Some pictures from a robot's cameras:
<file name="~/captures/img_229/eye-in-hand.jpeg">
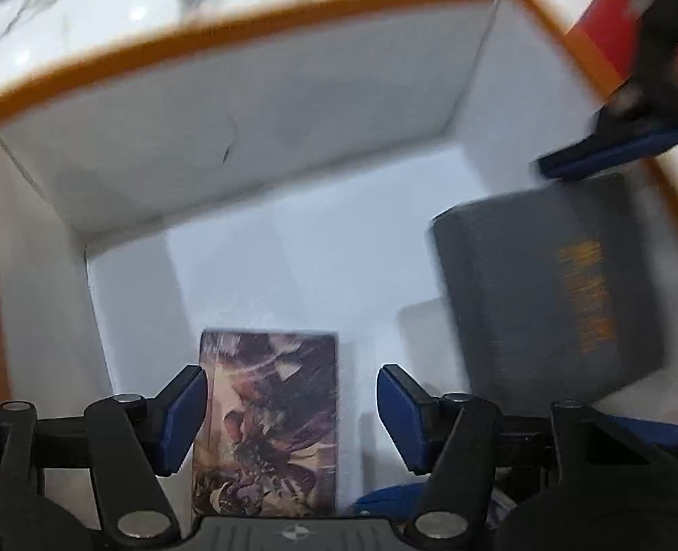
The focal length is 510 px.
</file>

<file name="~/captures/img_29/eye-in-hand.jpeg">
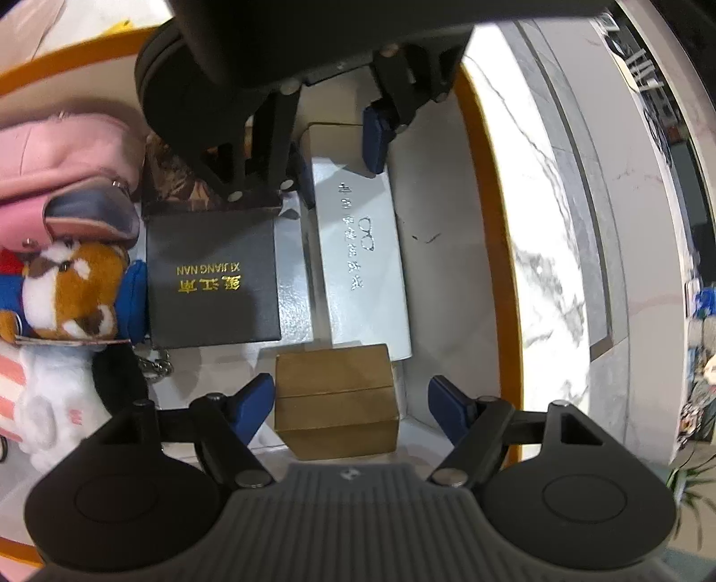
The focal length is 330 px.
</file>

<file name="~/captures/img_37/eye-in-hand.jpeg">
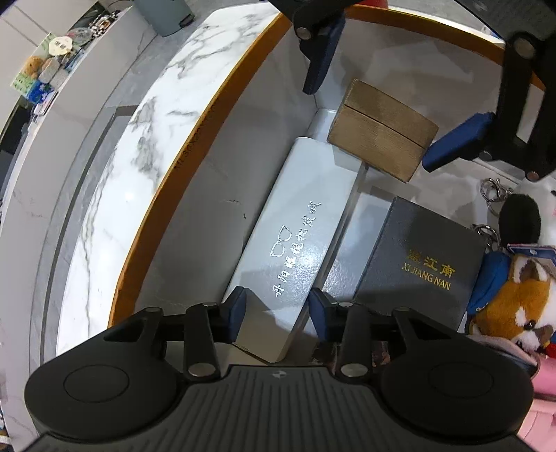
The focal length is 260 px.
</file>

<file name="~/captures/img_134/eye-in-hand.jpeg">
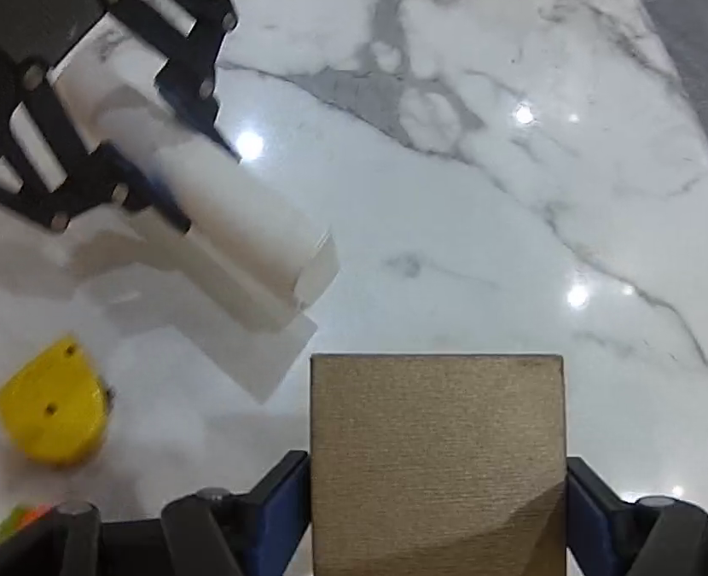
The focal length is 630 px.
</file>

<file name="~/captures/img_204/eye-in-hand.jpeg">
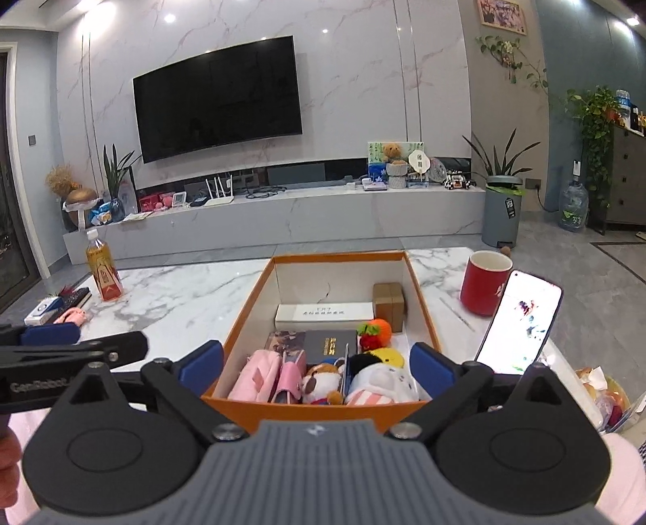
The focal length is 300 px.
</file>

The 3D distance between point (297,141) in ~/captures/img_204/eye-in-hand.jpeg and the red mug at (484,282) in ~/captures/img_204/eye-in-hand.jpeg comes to 158.2 cm.
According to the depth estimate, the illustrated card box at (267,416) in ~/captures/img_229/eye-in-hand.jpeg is 18.0 cm from the camera.
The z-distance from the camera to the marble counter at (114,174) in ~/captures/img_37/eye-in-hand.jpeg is 28.7 cm.
